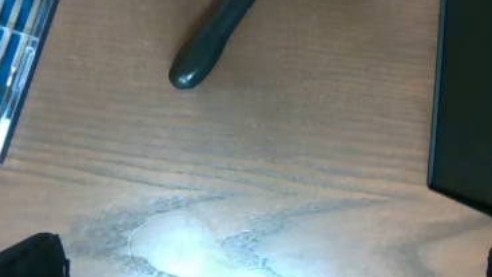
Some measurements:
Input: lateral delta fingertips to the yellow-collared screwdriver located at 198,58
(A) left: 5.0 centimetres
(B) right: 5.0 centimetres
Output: (A) left: 5.0 centimetres
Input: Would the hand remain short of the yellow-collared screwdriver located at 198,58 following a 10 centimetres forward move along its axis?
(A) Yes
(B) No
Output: (A) Yes
